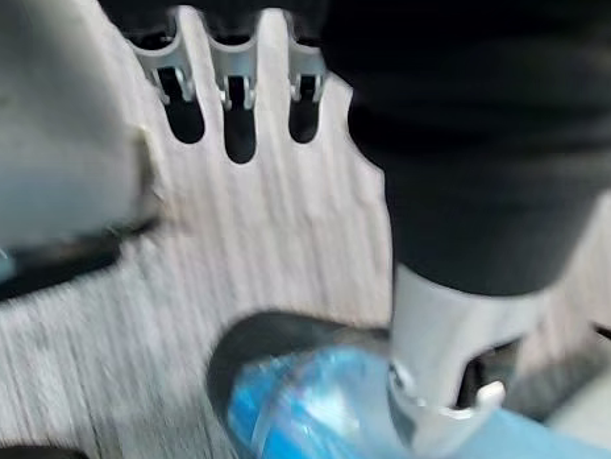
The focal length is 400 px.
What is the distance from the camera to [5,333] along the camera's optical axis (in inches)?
17.08

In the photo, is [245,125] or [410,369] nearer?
[410,369]

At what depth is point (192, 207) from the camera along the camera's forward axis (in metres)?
0.53

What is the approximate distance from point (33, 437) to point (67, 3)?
0.49 meters

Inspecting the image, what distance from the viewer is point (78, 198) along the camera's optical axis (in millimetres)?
181

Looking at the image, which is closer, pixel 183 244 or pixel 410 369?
pixel 410 369

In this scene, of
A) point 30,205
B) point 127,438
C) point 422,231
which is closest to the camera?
point 422,231

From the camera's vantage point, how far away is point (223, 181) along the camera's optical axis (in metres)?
0.55

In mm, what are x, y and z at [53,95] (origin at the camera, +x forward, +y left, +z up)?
(150, 98, 52)

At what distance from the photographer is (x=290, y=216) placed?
597 millimetres

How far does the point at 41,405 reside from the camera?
45.0cm

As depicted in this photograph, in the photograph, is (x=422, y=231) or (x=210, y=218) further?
(x=210, y=218)

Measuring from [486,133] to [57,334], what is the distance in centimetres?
53.0

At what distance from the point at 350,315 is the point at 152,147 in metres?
0.39

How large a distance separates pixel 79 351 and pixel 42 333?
1.82 inches

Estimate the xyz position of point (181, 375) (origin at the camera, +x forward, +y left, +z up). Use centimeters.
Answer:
(51.9, 16.3, -19.0)

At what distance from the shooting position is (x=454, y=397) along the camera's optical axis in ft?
0.27

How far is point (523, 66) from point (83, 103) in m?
0.18

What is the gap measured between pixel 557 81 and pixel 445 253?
1.03 inches

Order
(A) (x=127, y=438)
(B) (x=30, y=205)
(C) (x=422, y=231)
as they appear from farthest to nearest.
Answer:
1. (A) (x=127, y=438)
2. (B) (x=30, y=205)
3. (C) (x=422, y=231)

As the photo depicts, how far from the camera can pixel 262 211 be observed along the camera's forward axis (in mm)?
575

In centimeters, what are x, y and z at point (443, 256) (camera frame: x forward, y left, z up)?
(6.2, -2.1, -0.4)

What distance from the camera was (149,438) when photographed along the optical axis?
503mm
